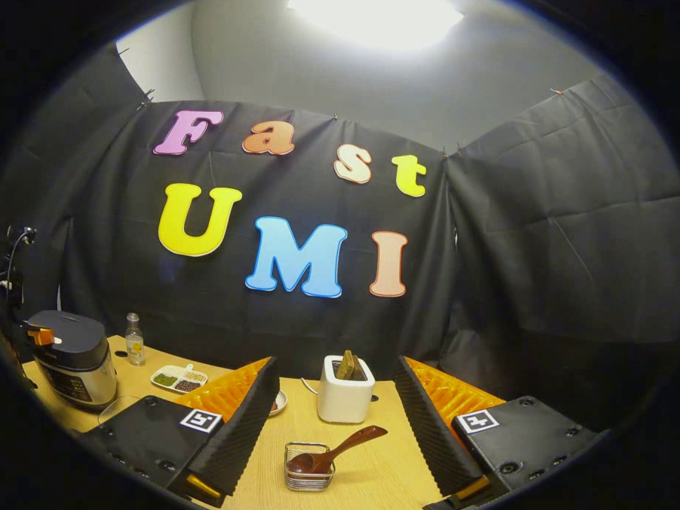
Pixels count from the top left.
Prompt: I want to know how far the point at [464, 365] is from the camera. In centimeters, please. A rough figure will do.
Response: 77 cm

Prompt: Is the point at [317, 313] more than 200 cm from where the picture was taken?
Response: no

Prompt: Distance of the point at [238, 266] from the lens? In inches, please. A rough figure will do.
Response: 33 in

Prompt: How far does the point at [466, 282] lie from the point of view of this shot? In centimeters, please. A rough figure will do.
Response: 95 cm

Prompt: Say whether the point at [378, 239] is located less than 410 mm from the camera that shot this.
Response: no

